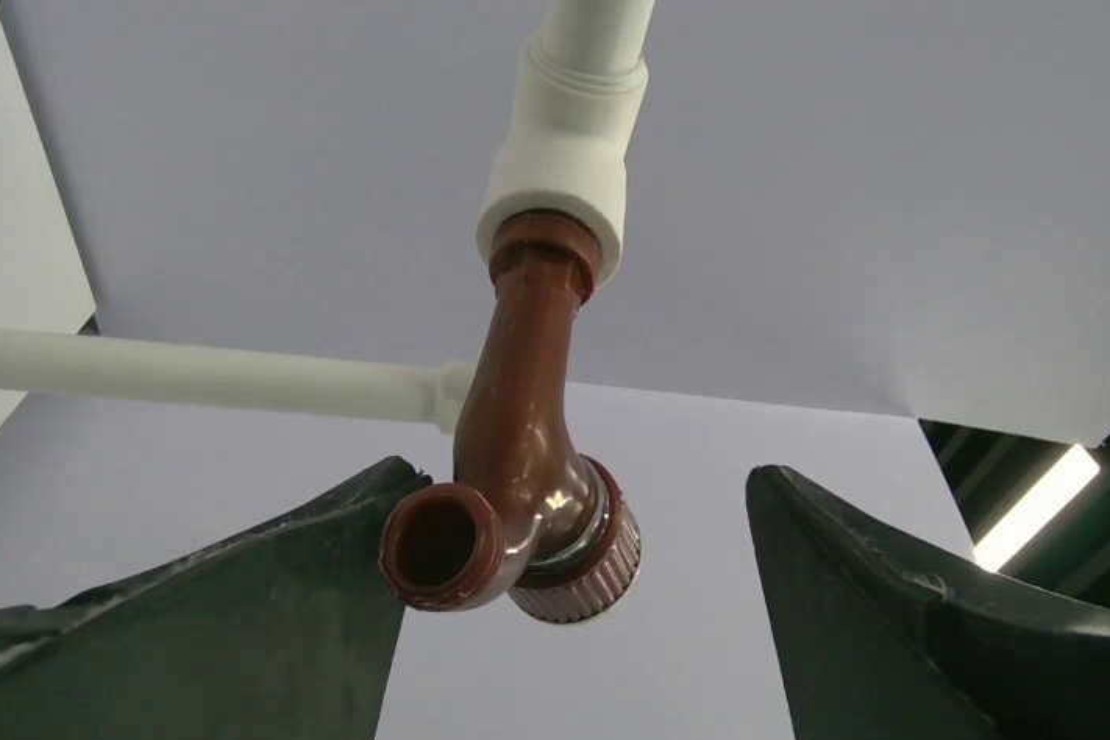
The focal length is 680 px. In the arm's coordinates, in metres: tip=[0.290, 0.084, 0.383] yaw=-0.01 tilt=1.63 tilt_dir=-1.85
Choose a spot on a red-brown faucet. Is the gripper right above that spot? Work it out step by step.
Red-brown faucet: pixel (522, 530)
Spot straight below the gripper: (583, 453)
Error right in the picture ≈ 0.015 m (measured in the arm's xy plane; from this camera angle, the point appears left of the landing spot)
Error up in the picture ≈ 0.020 m (measured in the arm's xy plane; from this camera angle, the point appears below the landing spot)
Picture right, in the arm's axes = (cos(yaw), sin(yaw)) = (cos(-0.01), sin(-0.01)) = (1.000, -0.010)
Picture up, in the arm's axes = (-sin(yaw), cos(yaw)) = (0.010, 1.000)
Move = error right · picture right + error up · picture up = 0.015 · (1.000, -0.010) + 0.020 · (0.010, 1.000) = (0.015, 0.020) m
Goal = tip + move = (0.290, 0.084) + (0.015, 0.020) = (0.305, 0.104) m
Length of the move = √(0.015² + 0.020²) = 0.025 m
Lined up (within 0.02 m)? 0.025 ≥ 0.02, so no
